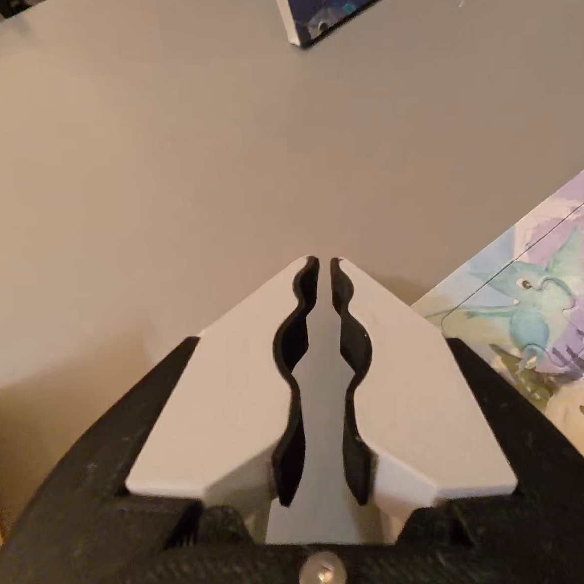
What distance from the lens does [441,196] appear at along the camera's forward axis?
7.63 inches

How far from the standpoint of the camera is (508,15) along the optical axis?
22.9 centimetres

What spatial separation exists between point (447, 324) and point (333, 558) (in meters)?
0.138

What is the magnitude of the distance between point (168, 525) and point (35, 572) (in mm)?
17

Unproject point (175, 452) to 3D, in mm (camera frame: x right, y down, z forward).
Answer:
(-20, 28, 71)

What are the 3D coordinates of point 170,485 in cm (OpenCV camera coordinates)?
(-1.9, 3.1, 6.6)

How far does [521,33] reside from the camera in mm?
223

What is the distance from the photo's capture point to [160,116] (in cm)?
23.4

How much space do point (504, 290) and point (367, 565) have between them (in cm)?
15.6

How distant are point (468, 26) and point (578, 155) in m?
0.103

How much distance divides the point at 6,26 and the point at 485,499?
0.355m

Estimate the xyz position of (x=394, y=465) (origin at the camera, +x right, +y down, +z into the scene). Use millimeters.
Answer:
(18, 30, 66)

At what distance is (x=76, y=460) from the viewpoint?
7.1cm

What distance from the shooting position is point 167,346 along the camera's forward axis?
7.30 inches

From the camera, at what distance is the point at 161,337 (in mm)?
188

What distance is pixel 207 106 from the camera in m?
0.232

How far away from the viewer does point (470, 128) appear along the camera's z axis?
0.674 ft

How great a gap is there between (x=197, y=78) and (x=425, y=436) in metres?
0.239
